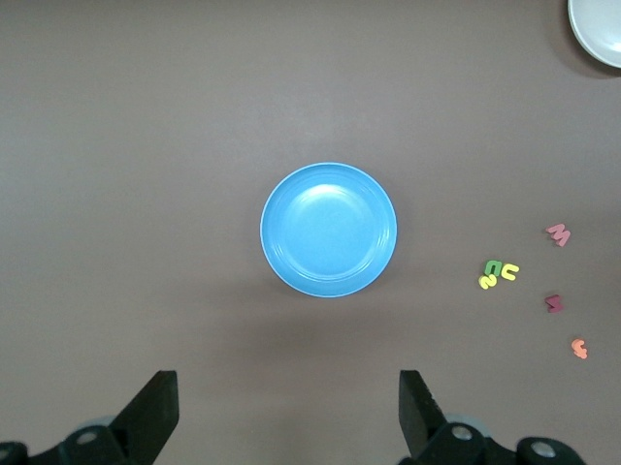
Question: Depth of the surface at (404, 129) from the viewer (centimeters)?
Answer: About 55.5cm.

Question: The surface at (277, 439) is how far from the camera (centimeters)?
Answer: About 61.1cm.

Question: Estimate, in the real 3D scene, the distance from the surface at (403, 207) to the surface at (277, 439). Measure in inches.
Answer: About 16.7in.

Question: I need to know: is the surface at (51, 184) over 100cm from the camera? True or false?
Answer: False.

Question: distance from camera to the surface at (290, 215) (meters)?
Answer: About 0.561m.

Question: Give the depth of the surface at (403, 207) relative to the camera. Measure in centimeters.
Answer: About 56.8cm.

